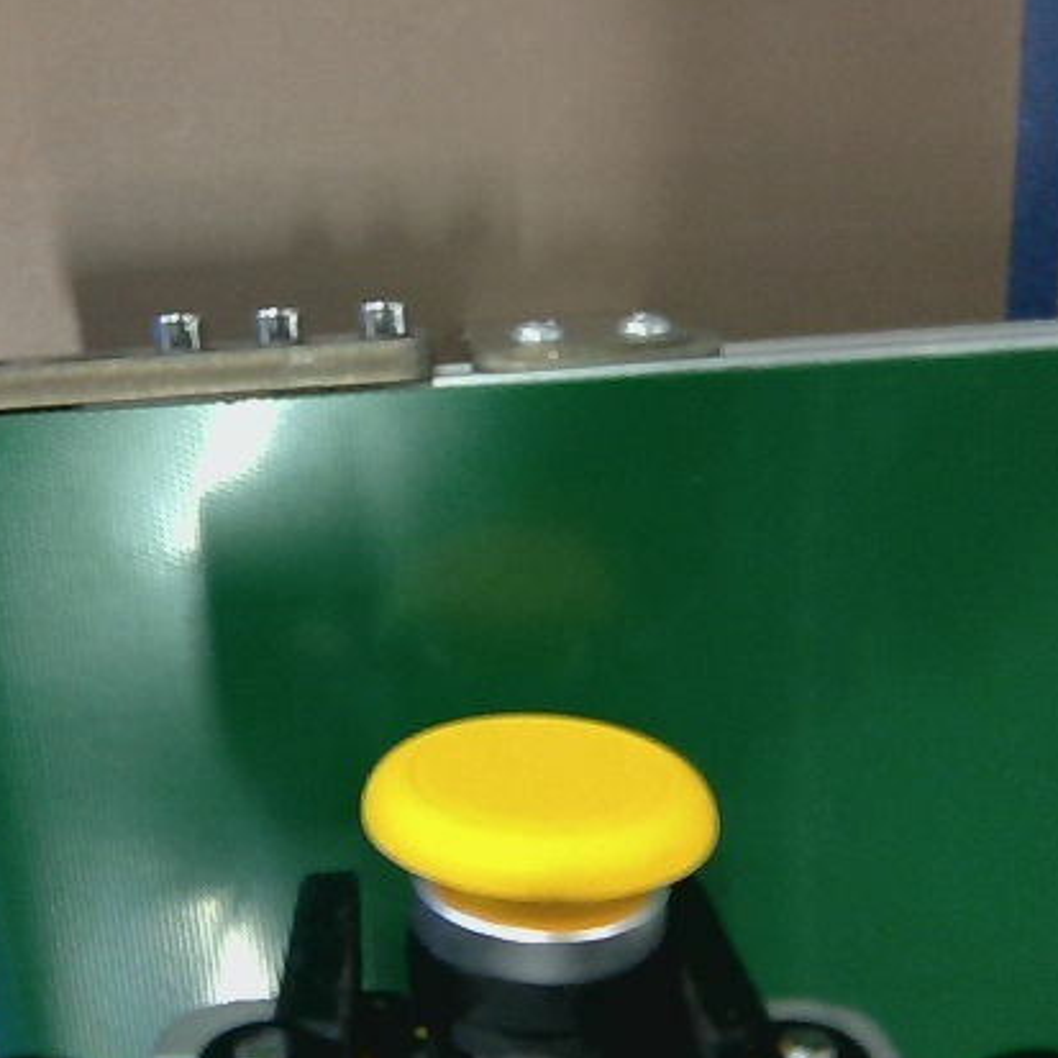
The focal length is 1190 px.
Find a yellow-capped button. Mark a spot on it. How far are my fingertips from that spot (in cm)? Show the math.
Where the fingertips would meet: pixel (519, 943), depth: about 16.0 cm
Yellow-capped button: pixel (541, 821), depth: about 13.5 cm
Forward = object depth - fingertip depth = 13.5 - 16.0 = -2.5 cm
Right of the fingertips: about 0.1 cm
Down from the fingertips: about -2.3 cm
Total distance = sqrt(forward^2 + right^2 + down^2) = sqrt((-2.5)^2 + 0.1^2 + (-2.3)^2) = 3.4 cm
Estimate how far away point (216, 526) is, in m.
0.166
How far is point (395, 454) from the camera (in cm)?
16.3
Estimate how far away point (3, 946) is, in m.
0.183
